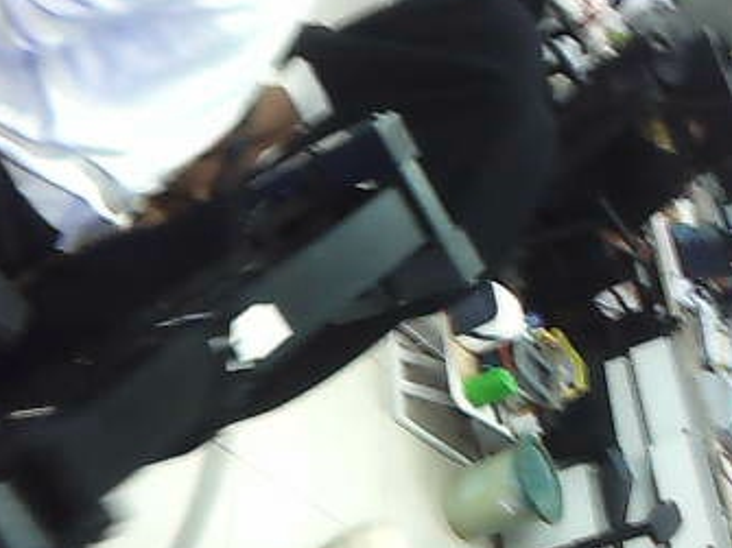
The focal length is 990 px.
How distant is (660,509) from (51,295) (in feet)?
5.71

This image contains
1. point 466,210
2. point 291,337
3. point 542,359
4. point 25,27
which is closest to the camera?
point 291,337

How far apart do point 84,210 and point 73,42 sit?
0.568 feet

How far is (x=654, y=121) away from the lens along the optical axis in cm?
328.4

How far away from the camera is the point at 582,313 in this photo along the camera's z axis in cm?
341.3

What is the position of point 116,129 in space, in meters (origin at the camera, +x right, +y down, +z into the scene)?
(-0.226, -0.131, 0.928)

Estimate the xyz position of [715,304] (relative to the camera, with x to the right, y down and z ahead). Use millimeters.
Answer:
(1212, 106, 3370)

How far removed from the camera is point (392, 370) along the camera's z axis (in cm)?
282.8

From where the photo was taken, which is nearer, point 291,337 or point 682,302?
point 291,337

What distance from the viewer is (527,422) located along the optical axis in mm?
2865

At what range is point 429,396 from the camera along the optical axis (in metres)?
2.90

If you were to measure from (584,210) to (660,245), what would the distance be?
29.4cm

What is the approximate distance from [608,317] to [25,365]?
8.719 ft

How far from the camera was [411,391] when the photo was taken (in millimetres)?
2842

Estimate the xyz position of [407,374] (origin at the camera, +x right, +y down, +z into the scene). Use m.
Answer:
(0.121, 0.292, 2.867)

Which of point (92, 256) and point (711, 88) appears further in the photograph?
point (711, 88)

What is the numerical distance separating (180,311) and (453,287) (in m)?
0.14

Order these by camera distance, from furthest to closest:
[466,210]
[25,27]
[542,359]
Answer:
[542,359]
[466,210]
[25,27]

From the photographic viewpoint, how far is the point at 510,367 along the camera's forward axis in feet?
9.09

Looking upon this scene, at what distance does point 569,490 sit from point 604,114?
48.98 inches

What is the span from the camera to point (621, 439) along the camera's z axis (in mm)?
2945

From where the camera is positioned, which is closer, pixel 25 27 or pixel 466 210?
pixel 25 27

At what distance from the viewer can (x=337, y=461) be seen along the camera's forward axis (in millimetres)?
2389
